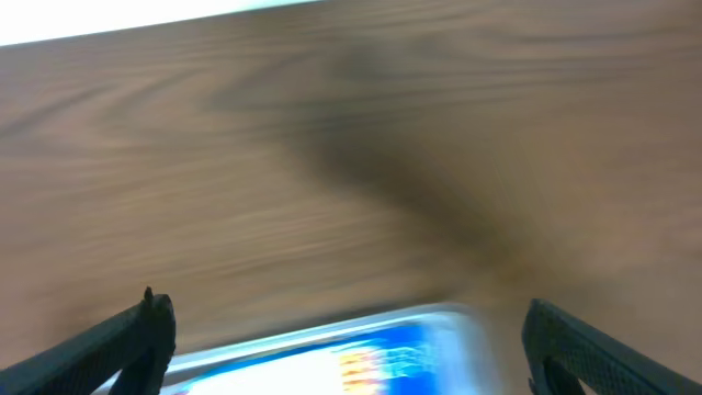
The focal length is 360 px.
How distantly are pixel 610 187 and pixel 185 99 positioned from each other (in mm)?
432

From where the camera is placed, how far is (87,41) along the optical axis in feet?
1.19

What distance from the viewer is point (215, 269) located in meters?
0.31

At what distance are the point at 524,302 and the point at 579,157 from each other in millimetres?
160

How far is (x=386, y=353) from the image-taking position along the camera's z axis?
0.30 meters

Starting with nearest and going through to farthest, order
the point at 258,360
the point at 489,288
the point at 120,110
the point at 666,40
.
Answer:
the point at 258,360, the point at 489,288, the point at 120,110, the point at 666,40

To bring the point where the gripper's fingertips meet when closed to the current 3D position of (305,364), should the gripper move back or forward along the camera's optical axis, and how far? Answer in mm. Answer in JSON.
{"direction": "forward", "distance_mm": 197}

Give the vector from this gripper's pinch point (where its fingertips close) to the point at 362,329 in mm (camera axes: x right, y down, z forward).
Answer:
(13, 80, 209)

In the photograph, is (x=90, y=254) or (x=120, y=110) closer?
(x=90, y=254)

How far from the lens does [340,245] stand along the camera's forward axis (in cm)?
32.3

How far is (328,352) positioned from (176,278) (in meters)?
0.15

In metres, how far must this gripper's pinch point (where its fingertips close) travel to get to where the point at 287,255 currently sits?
0.23

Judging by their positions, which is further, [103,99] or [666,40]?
[666,40]

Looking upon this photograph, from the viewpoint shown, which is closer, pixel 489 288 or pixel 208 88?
pixel 489 288

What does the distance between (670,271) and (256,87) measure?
0.44 m

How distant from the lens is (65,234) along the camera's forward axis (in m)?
0.31

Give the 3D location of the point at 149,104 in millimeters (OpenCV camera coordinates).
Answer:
(-195, -90, 348)

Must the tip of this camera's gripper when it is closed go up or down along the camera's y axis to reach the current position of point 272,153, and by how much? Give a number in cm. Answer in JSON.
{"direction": "up", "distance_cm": 7.6}

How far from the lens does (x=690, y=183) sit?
1.175 ft

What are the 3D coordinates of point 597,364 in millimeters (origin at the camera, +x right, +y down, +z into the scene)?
(48, 33, 68)

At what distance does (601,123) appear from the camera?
0.37 m

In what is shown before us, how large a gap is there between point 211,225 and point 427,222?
0.20m

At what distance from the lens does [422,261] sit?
323mm

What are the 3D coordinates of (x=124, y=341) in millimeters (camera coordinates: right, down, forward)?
(-47, 31, 75)

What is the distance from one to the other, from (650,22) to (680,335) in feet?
1.12

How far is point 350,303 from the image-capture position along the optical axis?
0.31 metres

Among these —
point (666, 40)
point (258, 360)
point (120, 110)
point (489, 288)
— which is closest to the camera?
point (258, 360)
